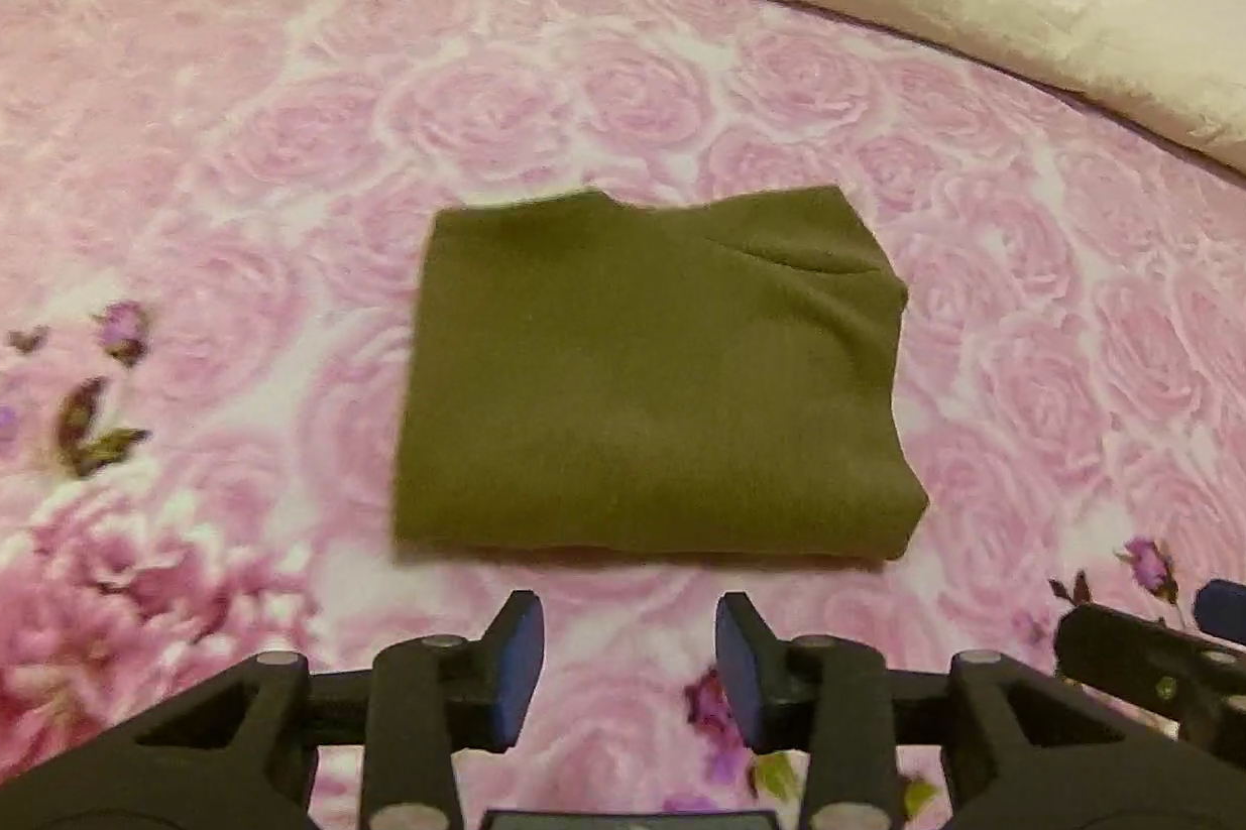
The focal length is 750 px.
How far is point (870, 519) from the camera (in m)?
0.328
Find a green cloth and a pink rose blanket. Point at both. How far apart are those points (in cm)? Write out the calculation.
Green cloth: pixel (626, 376), depth ≈ 33.1 cm
Pink rose blanket: pixel (138, 208), depth ≈ 39.7 cm
Gap across the image ≈ 33.9 cm
Depth gap = 39.7 - 33.1 = 6.6 cm
Total distance = √(gap across the image² + depth gap²) = √(33.9² + 6.6²) = 34.5 cm
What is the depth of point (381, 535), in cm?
32.7
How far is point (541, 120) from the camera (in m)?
0.472
